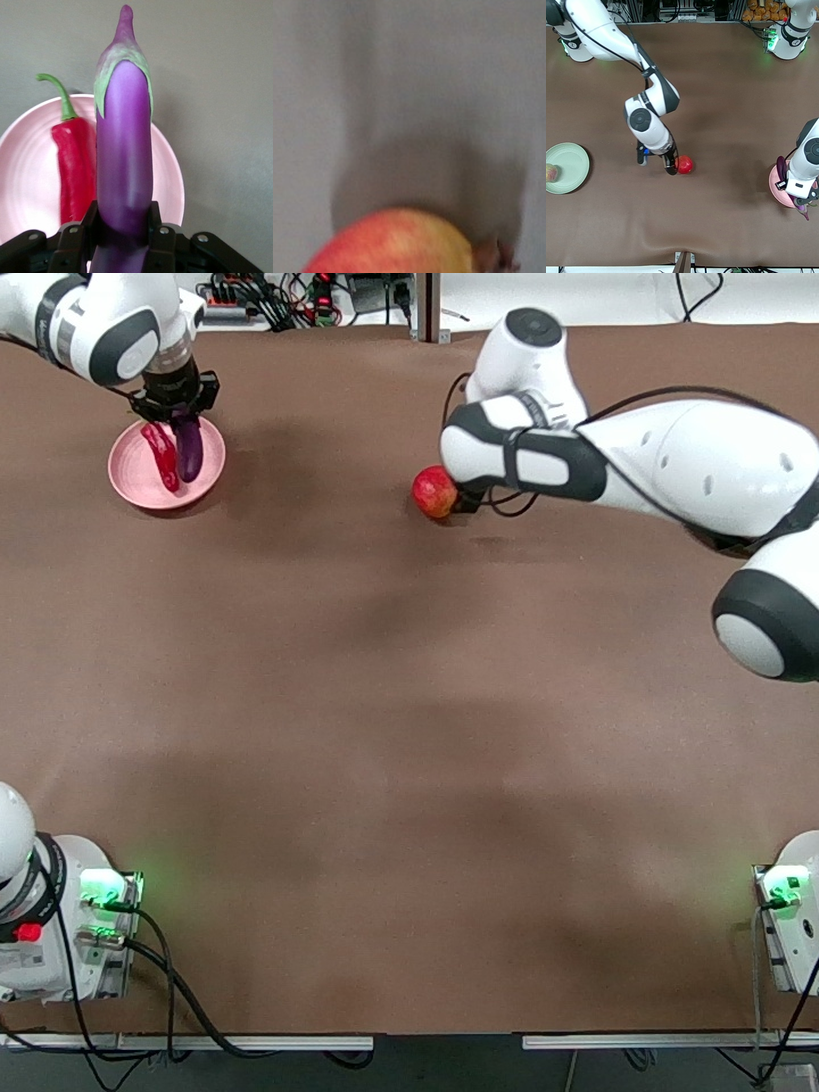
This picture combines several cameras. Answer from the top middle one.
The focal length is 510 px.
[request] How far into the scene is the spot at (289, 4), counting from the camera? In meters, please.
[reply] 0.190
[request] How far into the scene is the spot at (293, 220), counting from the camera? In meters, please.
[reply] 0.222
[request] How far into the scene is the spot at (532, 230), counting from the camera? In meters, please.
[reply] 0.204
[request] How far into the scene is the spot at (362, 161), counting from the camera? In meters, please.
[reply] 0.207
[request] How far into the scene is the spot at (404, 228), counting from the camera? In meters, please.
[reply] 0.171
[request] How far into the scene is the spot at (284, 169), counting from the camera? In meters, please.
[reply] 0.214
